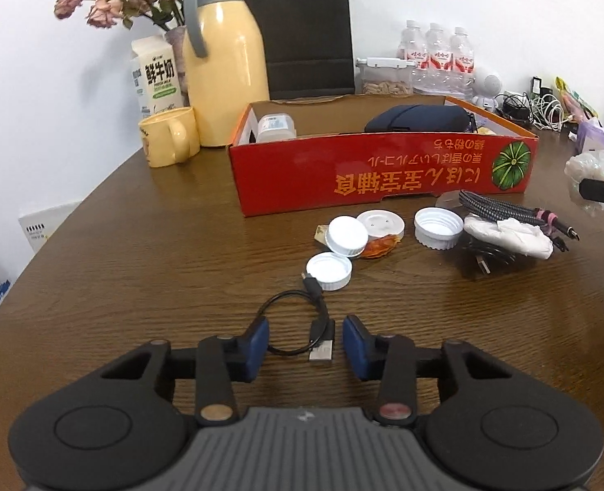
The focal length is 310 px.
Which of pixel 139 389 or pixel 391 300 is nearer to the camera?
pixel 139 389

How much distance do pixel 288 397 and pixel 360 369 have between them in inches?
2.39

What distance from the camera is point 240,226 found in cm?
27.4

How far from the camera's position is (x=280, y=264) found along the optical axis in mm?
226

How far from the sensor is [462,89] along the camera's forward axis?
600 mm

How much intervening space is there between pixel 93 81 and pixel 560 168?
42.26 inches

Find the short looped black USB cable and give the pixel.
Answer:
(304,325)

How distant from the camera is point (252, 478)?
0.040 m

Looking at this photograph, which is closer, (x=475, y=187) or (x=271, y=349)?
(x=271, y=349)

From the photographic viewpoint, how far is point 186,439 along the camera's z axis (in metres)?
0.049

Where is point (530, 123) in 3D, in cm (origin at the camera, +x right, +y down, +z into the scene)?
(60.3, -32.4, 59.0)

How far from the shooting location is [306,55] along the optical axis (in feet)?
1.709

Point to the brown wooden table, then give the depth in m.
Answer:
(145, 262), 0.244 m

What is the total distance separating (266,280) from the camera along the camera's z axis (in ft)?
0.701

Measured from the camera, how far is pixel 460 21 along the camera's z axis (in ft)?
1.743

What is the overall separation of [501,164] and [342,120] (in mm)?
262

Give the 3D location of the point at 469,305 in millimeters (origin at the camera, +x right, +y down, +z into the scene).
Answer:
(109, 39, 176)

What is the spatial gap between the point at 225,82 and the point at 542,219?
0.458 metres
